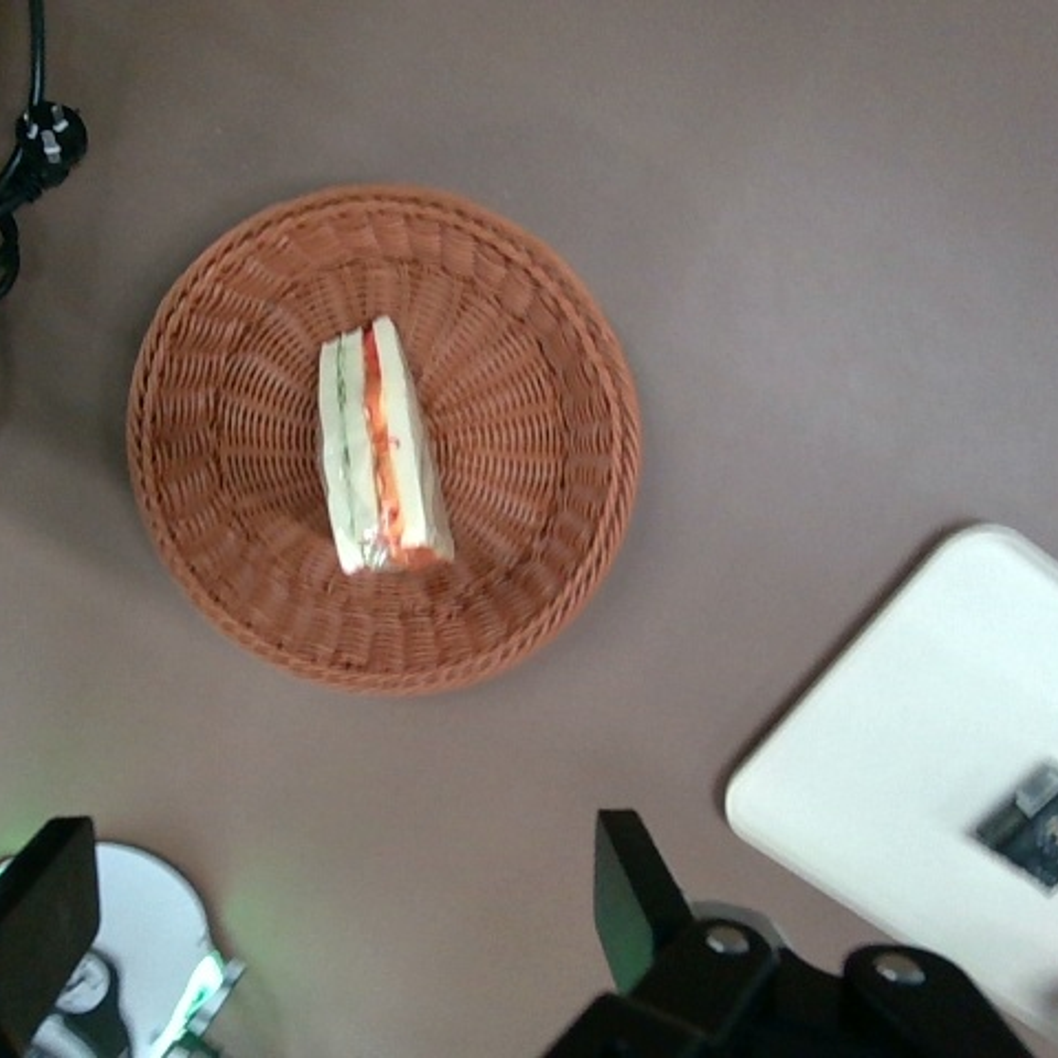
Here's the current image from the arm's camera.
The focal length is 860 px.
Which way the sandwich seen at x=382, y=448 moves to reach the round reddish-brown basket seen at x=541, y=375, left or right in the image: right.
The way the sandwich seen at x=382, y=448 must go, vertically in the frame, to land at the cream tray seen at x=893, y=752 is down.
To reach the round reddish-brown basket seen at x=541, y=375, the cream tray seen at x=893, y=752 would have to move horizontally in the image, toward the left.
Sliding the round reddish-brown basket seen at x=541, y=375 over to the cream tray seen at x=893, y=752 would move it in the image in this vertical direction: down.
